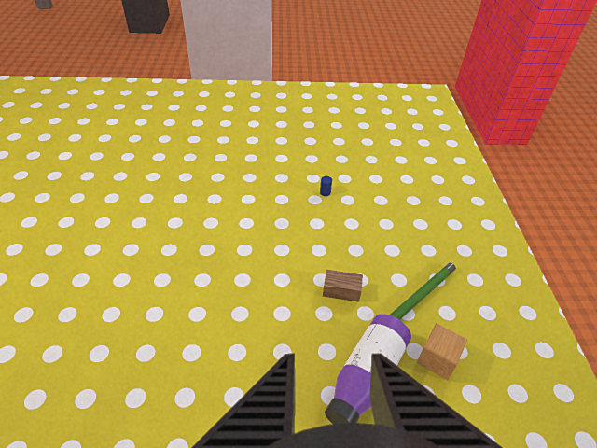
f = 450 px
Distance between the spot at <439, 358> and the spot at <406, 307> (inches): 3
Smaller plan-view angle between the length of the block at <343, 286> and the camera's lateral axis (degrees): 9
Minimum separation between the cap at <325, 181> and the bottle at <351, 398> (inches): 9
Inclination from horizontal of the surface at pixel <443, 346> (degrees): 0
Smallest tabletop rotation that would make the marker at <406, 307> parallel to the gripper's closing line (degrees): 42
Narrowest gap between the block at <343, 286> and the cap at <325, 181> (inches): 6
